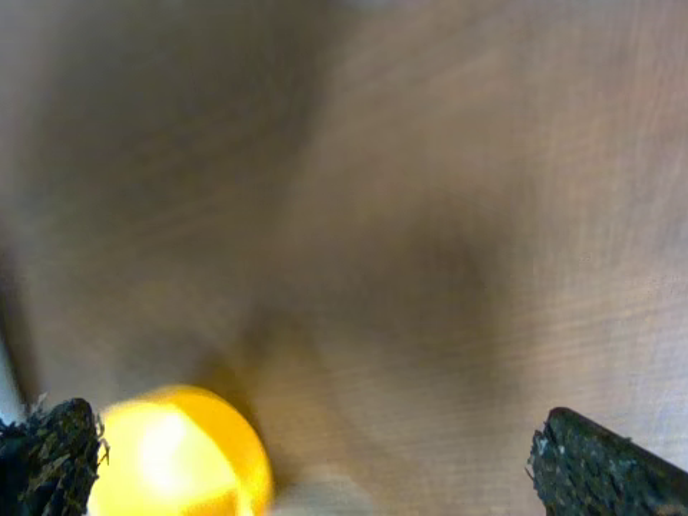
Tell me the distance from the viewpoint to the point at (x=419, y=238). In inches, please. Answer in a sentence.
Relative to the camera, the point at (x=419, y=238) sits at a depth of 5.6 inches.
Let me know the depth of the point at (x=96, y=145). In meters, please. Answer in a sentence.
The point at (x=96, y=145) appears at a camera distance of 0.193 meters.
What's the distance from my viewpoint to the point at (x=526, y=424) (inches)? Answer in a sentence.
The distance from the camera to the point at (x=526, y=424) is 5.2 inches.
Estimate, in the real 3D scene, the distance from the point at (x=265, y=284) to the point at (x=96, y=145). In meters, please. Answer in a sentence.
The direct distance between the point at (x=265, y=284) and the point at (x=96, y=145) works out to 0.101 meters.
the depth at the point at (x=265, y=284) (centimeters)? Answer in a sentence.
The camera sees the point at (x=265, y=284) at a depth of 16.4 centimeters.
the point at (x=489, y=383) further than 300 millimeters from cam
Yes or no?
no
